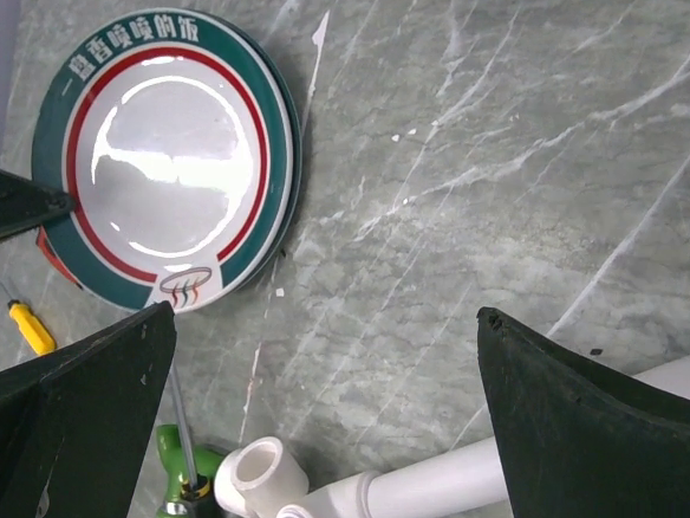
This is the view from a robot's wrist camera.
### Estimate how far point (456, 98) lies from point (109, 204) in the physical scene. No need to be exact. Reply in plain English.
They're about 259 mm apart.

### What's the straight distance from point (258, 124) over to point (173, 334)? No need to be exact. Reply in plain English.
Close to 204 mm.

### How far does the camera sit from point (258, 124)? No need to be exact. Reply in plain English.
It's about 322 mm away.

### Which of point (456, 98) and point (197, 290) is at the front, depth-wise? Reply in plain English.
Point (456, 98) is closer to the camera.

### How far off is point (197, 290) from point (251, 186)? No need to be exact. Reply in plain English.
Best guess: 79 mm.

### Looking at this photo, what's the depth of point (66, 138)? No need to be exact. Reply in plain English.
Its depth is about 365 mm.

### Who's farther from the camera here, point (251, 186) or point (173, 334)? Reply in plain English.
Probably point (251, 186).

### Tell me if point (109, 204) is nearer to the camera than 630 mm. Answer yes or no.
yes

